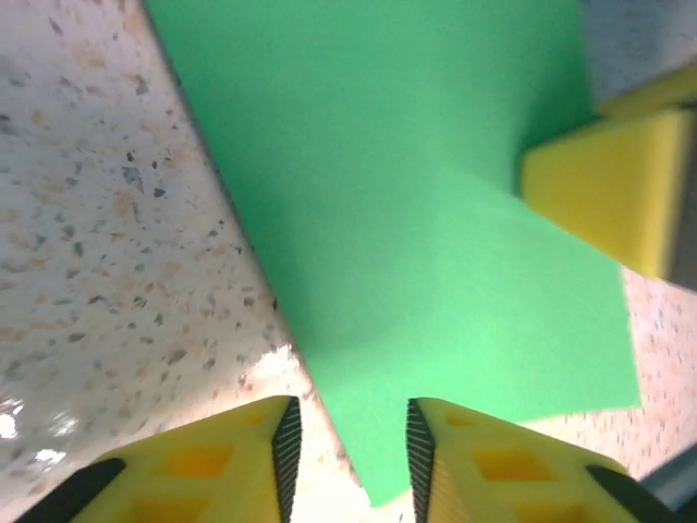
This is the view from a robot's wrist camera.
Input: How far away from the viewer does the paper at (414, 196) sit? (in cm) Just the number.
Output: 11.5
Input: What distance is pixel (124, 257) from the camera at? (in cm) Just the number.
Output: 8.9
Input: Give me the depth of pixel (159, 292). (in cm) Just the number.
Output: 9.4
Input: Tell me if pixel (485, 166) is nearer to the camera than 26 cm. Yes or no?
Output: yes
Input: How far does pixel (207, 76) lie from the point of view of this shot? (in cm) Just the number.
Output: 9.0
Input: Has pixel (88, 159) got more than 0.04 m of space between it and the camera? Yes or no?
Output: yes
